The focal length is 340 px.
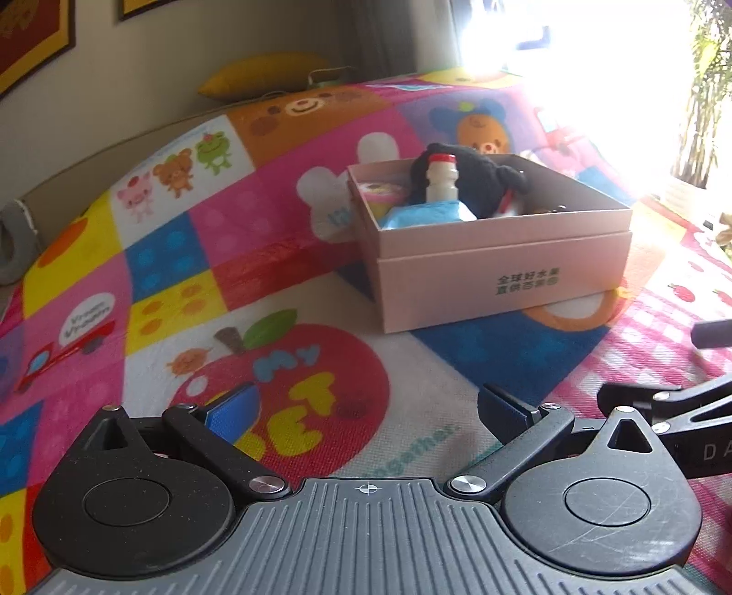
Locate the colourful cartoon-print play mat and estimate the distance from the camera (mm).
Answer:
(192,256), 341 mm

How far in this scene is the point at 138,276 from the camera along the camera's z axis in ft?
1.062

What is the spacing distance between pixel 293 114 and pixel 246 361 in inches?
13.09

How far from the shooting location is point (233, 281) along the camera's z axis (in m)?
0.304

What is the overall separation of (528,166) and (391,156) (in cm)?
16.3

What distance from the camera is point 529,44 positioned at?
6.304 ft

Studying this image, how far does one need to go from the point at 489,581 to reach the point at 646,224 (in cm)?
49.7

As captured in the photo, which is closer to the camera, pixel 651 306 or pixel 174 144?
pixel 651 306

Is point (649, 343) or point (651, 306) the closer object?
point (649, 343)

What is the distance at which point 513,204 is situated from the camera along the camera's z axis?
0.989 ft

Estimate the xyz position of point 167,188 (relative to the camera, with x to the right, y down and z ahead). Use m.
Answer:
(-0.247, -0.139, 0.355)

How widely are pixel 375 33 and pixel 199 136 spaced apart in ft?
2.079

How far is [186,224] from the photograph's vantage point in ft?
1.160

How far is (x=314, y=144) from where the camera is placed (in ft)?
1.251

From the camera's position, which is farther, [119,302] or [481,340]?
[119,302]

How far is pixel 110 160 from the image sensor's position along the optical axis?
2.594 ft

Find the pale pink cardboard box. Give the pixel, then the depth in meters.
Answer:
(503, 270), 0.201 meters

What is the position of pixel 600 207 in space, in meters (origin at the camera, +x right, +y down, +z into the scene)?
(0.195, -0.078, 0.231)

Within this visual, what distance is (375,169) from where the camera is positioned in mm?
342
